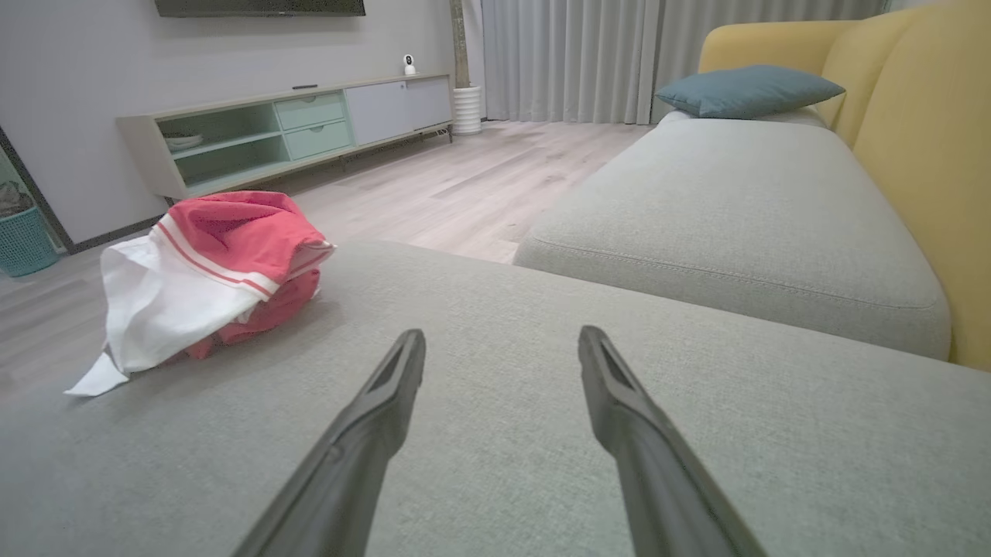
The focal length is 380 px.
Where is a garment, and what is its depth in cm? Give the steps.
Position in the image: (210, 271)
Edges: (158, 221), (212, 347)
Apparent size = √((212 − 158)² + (347 − 221)²) = 137 px
Physical size ≈ 12.4 cm
Depth = focal length × physical size / apparent size = 380 × 12.4 / 137 = 34.4 cm
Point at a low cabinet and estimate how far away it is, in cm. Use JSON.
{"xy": [286, 128], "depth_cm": 198.7}
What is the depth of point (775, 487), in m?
0.19
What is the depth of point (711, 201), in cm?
59.2
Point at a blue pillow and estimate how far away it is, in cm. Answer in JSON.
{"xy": [742, 88], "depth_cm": 128.8}
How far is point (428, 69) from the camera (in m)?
3.11
